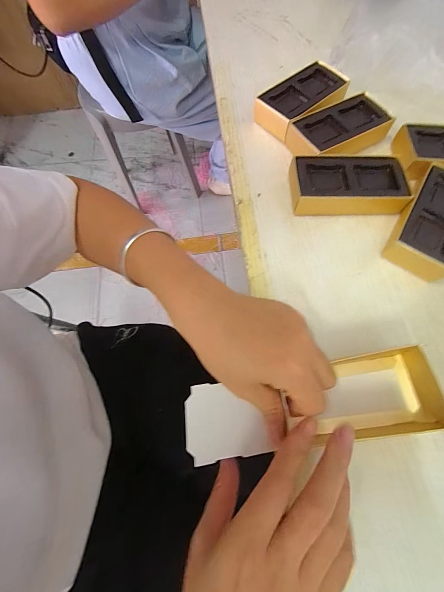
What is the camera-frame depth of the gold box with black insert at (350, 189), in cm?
28.6
